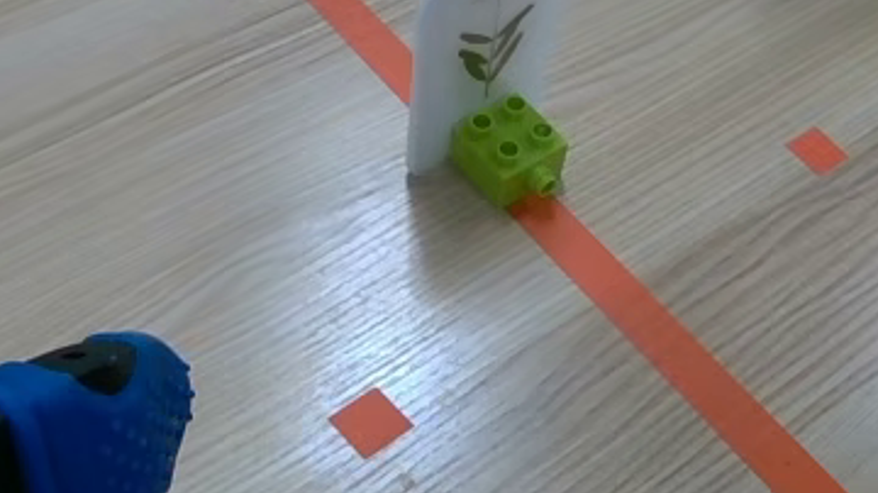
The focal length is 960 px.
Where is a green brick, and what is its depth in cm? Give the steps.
Position in the image: (510, 152)
Edges: (474, 115), (553, 195)
Apparent span = sqrt((553 - 474)**2 + (195 - 115)**2) = 112 px
Real span ~ 4.2 cm
Depth = focal length * real span / apparent span = 960 * 4.2 / 112 = 36.0 cm
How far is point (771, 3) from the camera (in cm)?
43.3
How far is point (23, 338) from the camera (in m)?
0.326
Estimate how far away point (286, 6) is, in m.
0.416
